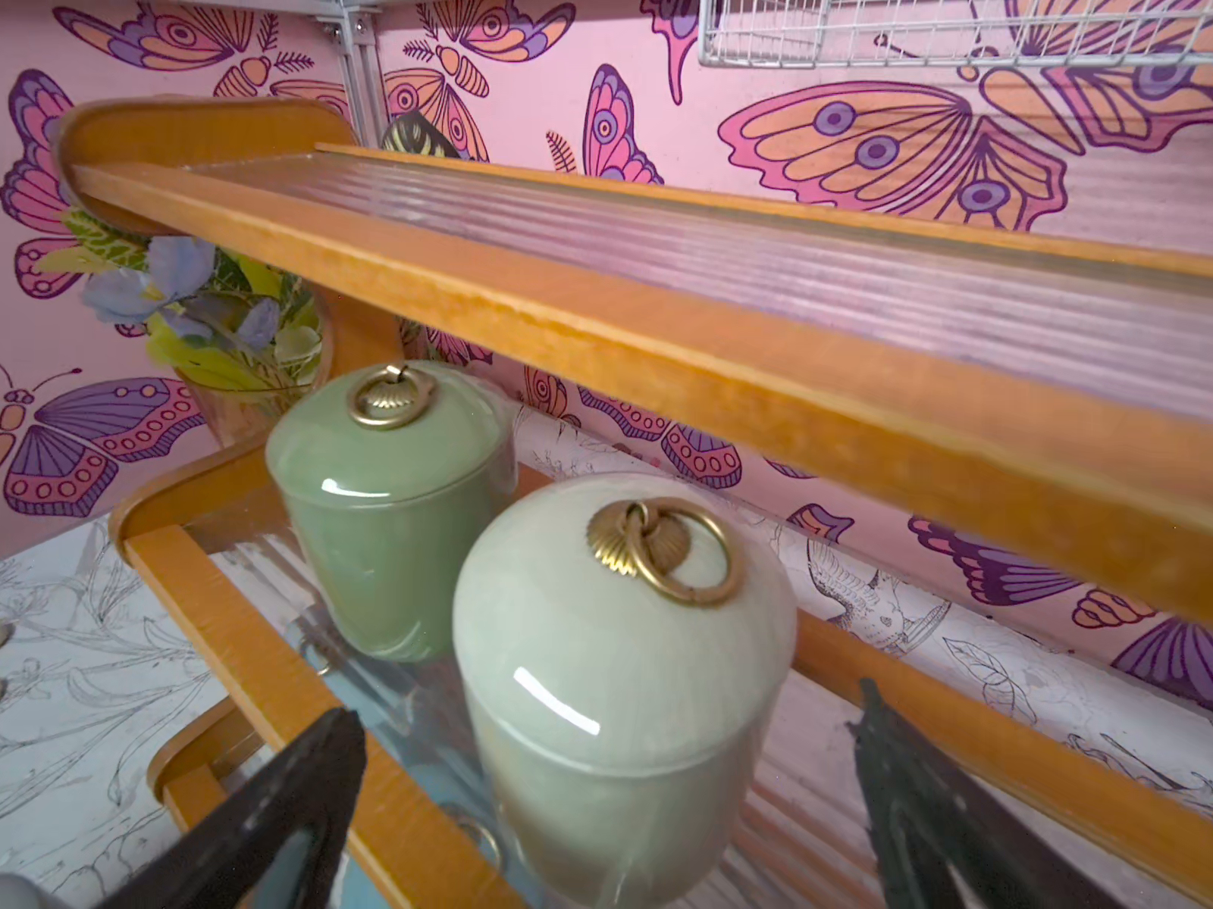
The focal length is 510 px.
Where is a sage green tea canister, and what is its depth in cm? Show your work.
Position in the image: (392, 459)
Edges: (304, 551), (515, 464)
Size in pixels = sqrt((515 - 304)^2 + (551 - 464)^2) = 228 px
Real size ≈ 7.0 cm
Depth = focal length * real size / size in pixels = 510 * 7.0 / 228 = 15.7 cm
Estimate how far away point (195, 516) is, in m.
0.241
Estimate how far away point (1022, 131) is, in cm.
30.4
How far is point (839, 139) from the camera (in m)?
0.361
